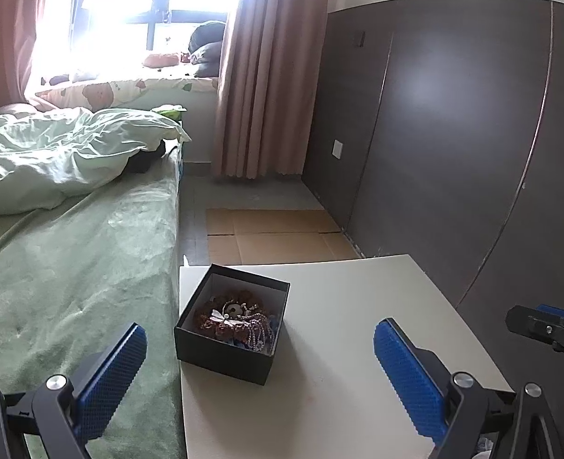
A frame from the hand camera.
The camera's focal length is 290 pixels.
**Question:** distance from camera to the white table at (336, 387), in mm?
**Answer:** 290 mm

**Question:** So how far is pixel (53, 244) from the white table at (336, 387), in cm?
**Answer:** 51.1 cm

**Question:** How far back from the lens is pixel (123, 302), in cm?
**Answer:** 33.6 cm

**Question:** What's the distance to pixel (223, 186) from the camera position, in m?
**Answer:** 1.738 m

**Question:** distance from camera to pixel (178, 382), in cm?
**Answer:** 27.0 cm

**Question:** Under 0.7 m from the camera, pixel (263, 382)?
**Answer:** yes

